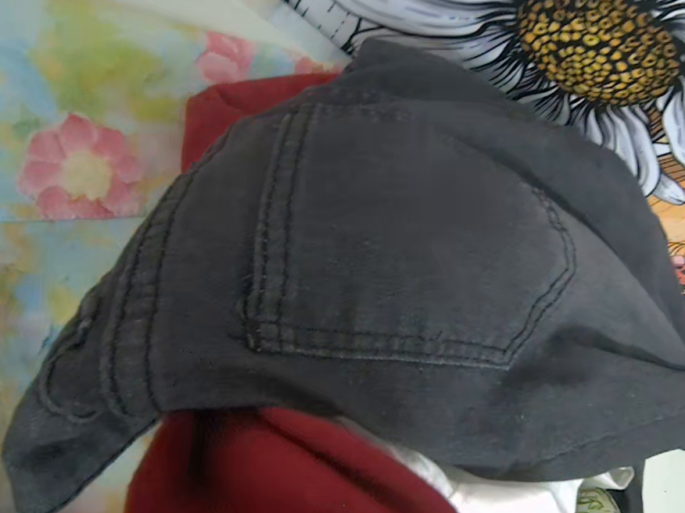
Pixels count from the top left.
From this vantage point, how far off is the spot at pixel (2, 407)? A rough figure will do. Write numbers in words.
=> Nine inches.
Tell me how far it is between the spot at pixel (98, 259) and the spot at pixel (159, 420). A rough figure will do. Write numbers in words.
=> Five inches.
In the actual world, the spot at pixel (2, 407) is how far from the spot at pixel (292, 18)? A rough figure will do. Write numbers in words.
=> Ten inches.
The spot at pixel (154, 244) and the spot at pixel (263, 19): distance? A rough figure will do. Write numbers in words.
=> Seven inches.
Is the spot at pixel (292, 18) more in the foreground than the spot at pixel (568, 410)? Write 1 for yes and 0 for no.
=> 0
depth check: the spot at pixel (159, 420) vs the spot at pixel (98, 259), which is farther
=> The spot at pixel (98, 259).
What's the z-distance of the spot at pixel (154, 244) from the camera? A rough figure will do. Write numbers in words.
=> Seven inches.
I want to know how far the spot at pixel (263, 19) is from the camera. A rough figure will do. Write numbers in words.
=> Thirteen inches.
